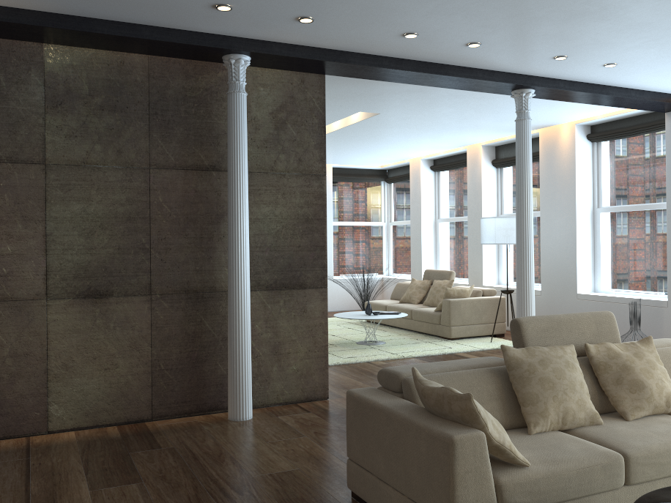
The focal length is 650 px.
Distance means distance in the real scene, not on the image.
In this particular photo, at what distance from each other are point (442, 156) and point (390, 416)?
30.9 ft

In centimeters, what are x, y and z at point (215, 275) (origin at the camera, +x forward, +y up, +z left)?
(537, -20, 99)

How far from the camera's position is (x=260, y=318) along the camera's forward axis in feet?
18.2

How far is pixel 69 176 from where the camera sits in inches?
192

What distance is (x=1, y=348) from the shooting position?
4.71m

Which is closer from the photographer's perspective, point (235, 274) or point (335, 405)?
point (235, 274)

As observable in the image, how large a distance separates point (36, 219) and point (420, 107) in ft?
14.9

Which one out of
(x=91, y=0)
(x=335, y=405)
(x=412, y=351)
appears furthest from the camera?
(x=412, y=351)

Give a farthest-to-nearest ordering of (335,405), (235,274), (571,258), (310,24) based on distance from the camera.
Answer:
(571,258), (335,405), (235,274), (310,24)

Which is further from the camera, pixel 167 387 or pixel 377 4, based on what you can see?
pixel 167 387

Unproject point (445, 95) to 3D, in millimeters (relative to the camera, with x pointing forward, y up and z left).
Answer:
(7059, 1702, -1195)

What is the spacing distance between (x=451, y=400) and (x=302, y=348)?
9.80 ft

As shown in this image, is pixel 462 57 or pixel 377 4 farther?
pixel 462 57

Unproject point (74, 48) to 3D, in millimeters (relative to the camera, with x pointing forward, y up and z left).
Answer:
(4894, 1534, 1974)

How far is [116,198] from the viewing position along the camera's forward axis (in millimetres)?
5033

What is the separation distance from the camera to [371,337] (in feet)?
31.2

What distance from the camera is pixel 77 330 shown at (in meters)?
4.92

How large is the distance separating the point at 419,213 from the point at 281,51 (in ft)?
25.1

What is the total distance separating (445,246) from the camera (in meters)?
12.3

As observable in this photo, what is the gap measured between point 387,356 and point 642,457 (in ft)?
15.8

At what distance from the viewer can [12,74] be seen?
4.72m

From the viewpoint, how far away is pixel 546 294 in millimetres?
9432

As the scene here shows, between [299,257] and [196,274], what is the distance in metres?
0.91
